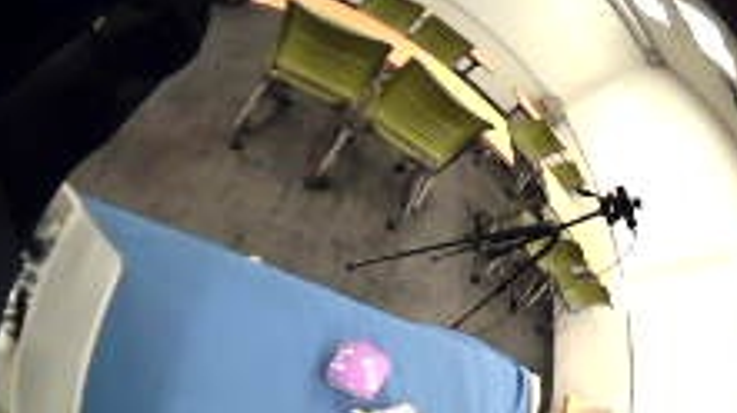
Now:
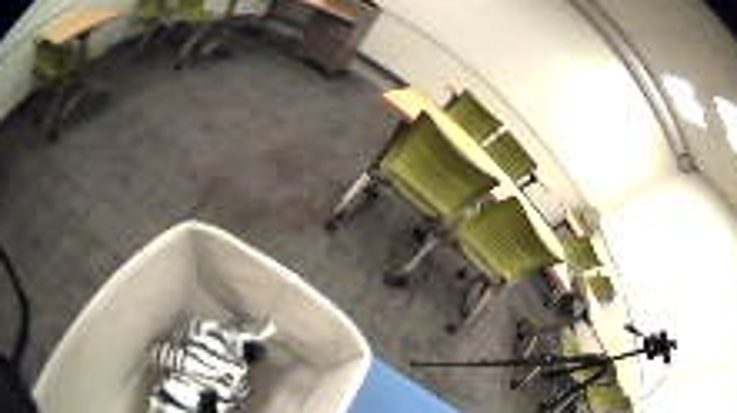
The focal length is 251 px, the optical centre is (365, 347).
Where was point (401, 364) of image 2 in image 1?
[331, 267]
